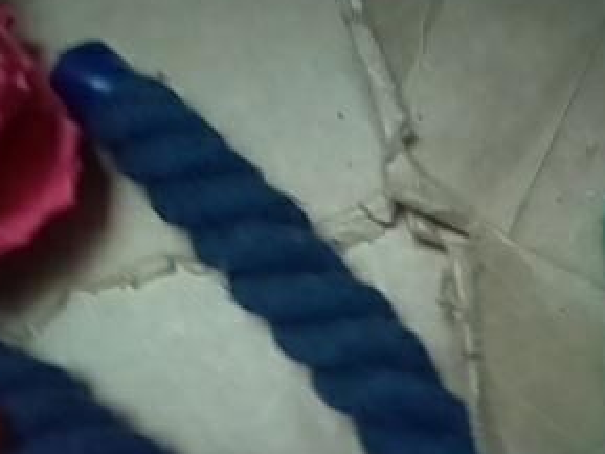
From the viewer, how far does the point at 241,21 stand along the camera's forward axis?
0.14 meters

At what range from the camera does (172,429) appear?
0.12m

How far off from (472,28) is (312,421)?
0.08m

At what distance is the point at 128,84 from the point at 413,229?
0.179 ft

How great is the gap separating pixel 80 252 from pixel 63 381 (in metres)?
0.03

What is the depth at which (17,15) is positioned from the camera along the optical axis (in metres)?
0.14

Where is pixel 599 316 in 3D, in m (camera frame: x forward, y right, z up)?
(0.115, 0.051, -0.015)

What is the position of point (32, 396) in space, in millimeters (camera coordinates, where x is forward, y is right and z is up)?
(106, -42, -26)

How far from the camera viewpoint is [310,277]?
110mm

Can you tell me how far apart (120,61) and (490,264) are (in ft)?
0.24

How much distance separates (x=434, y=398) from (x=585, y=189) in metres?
0.05

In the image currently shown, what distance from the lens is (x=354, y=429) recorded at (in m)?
0.11

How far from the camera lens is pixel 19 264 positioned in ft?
0.41

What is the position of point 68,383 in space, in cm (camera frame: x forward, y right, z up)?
(11.3, -3.9, -2.6)

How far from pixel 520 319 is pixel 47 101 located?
8.8cm

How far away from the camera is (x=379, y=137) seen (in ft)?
0.42

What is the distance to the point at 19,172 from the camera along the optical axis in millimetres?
118

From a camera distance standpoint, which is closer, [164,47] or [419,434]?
[419,434]

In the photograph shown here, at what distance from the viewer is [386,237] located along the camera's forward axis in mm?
122
